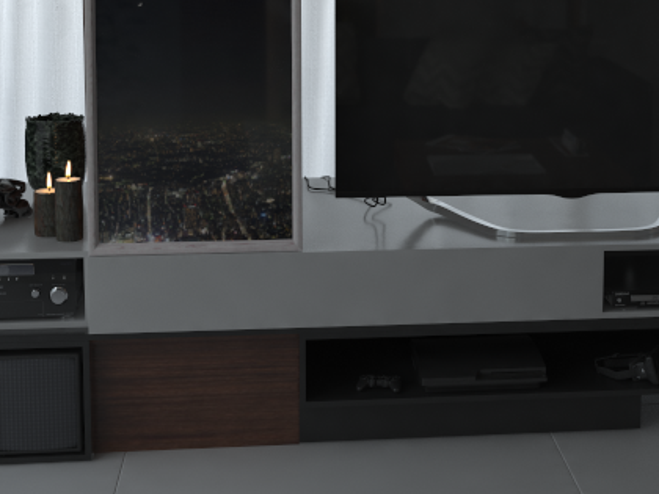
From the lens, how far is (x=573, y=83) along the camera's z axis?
11.5 feet

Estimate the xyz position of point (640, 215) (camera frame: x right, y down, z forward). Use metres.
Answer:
(0.84, -0.08, 3.69)

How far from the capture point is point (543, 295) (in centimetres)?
342

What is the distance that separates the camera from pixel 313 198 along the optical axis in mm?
3936

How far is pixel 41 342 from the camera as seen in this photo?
340cm

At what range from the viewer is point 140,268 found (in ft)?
11.0

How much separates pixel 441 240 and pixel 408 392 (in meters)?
0.39

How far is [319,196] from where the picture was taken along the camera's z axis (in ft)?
13.0

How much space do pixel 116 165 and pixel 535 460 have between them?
123 centimetres

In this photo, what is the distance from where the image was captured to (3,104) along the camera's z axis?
484 cm

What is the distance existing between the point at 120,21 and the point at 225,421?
102cm

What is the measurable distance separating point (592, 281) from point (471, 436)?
0.51 m

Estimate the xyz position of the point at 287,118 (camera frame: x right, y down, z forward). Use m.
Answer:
(-0.10, -0.31, 3.31)

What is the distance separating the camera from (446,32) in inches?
136

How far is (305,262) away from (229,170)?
0.29m

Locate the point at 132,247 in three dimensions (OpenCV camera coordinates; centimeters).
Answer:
(-46, 0, 336)

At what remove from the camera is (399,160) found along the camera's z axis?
11.6 ft

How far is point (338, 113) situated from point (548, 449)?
98cm
